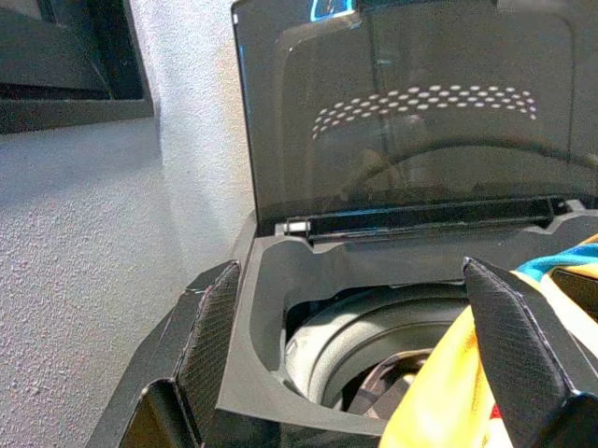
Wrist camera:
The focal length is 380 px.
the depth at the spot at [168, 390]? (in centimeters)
6.8 cm
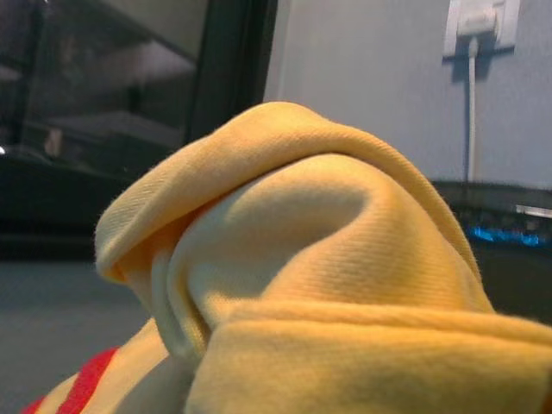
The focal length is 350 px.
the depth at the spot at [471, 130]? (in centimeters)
50.8 cm
